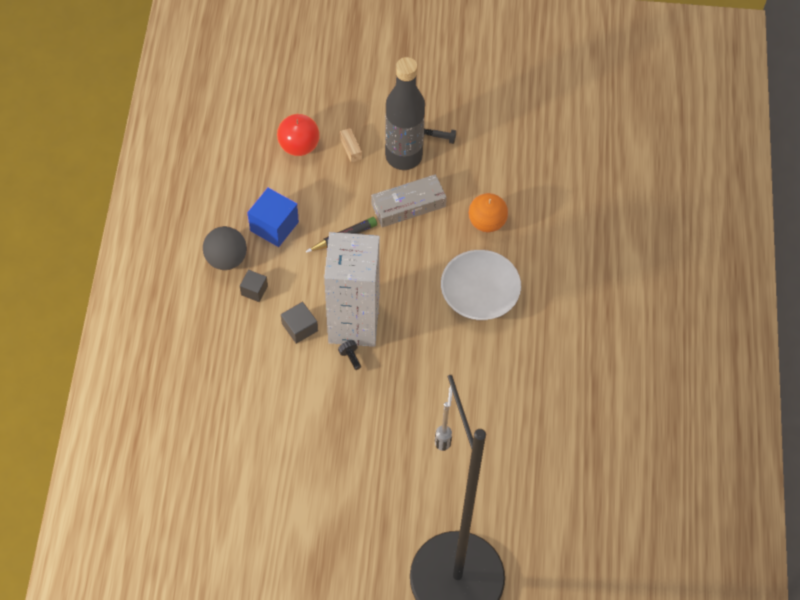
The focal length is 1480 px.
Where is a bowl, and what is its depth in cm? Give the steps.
Pixel: (480, 284)
Opposite edges: (441, 285), (520, 285)
Size in pixels = 520 - 441 = 79 px
Actual size ≈ 11.9 cm
Depth = focal length · actual size / size in pixels = 1480 · 11.9 / 79 = 222.9 cm
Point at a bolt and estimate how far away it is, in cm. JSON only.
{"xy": [349, 352], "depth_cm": 216.3}
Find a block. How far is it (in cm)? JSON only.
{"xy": [253, 285], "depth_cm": 219.9}
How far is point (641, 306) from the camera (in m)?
2.227
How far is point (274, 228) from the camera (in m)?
2.221
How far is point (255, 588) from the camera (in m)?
2.011
